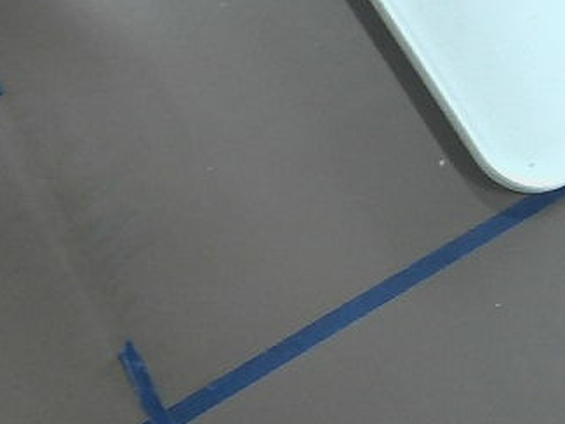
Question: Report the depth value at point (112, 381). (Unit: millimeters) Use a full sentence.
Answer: Point (112, 381) sits 354 mm from the camera.

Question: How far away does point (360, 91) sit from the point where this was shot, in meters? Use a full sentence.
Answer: Looking through the camera, point (360, 91) is about 0.425 m away.

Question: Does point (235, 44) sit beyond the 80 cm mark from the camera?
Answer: No.

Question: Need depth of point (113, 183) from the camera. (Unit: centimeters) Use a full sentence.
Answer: From where the picture was taken, point (113, 183) is about 38.1 cm away.

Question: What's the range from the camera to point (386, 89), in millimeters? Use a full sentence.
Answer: In this image, the depth of point (386, 89) is roughly 429 mm.

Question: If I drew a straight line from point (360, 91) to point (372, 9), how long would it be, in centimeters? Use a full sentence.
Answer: Point (360, 91) and point (372, 9) sit about 5.2 cm from each other.

